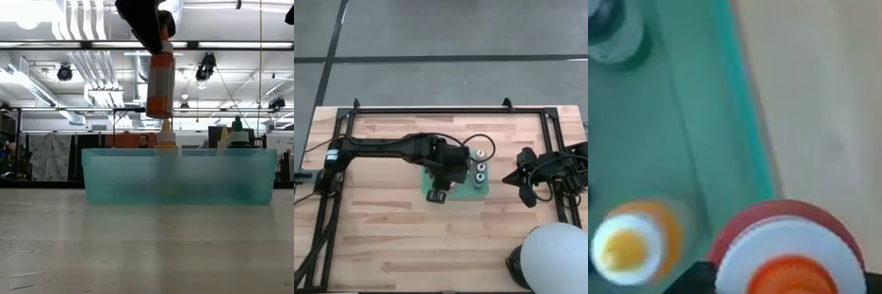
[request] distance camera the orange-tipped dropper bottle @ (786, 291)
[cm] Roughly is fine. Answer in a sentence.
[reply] The camera sees the orange-tipped dropper bottle @ (786, 291) at a depth of 9 cm.
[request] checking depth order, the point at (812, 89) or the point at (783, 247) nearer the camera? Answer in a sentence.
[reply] Out of the point at (812, 89) and the point at (783, 247), closest to the camera is the point at (783, 247).
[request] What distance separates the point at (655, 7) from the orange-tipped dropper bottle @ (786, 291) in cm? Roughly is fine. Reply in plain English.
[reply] Straight-line distance, the point at (655, 7) to the orange-tipped dropper bottle @ (786, 291): 24 cm.
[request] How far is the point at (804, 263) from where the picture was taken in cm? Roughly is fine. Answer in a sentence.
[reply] In camera coordinates, the point at (804, 263) has a depth of 9 cm.
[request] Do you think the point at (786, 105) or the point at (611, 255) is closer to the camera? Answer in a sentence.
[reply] Comparing the point at (786, 105) and the point at (611, 255), the smaller distance from the camera belongs to the point at (611, 255).
